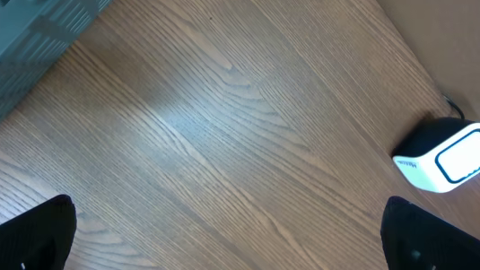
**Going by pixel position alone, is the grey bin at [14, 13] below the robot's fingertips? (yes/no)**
No

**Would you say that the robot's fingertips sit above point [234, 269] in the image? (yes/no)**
Yes

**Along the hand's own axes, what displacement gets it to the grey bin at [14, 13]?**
0.083 m to the left, 0.056 m up, 0.049 m forward

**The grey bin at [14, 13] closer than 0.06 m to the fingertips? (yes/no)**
No

